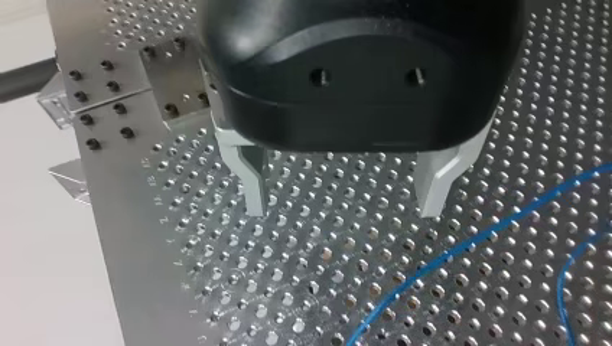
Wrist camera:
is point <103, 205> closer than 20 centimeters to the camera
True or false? false
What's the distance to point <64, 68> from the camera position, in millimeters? The depth is 426 millimeters.
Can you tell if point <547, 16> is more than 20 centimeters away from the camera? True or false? true
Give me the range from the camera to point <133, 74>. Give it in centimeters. 42.3 centimeters or so.
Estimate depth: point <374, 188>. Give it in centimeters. 35.7 centimeters.
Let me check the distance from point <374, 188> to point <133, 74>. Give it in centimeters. Just about 25.6 centimeters.
